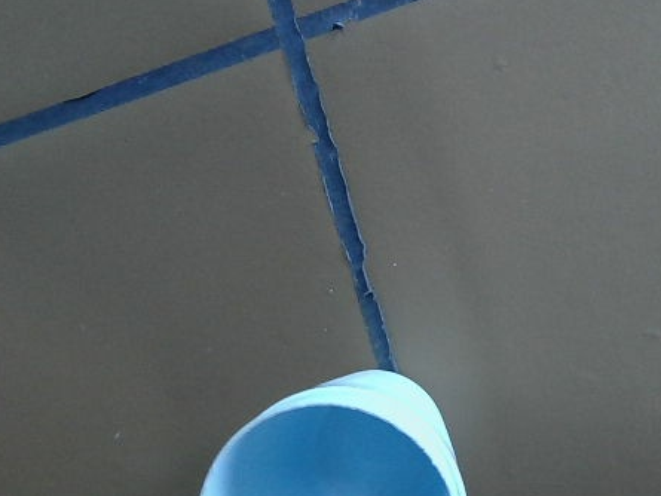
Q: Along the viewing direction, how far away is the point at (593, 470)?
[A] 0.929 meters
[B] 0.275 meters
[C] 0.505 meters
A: [B]
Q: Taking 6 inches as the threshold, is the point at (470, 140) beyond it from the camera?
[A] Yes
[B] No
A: [A]
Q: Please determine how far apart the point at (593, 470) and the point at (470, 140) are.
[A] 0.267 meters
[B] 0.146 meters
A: [B]
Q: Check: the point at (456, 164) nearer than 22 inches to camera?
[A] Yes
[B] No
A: [A]
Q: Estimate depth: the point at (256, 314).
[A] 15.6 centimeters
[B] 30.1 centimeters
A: [B]
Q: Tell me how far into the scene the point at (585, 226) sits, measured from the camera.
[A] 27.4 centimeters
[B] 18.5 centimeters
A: [A]
